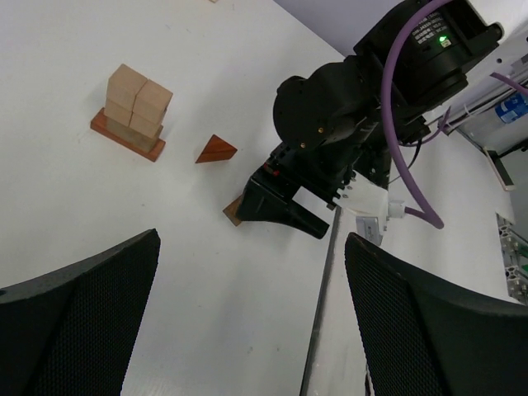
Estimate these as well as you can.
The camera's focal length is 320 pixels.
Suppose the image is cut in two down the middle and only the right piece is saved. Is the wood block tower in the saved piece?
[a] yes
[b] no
b
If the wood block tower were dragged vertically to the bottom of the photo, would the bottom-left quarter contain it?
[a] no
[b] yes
b
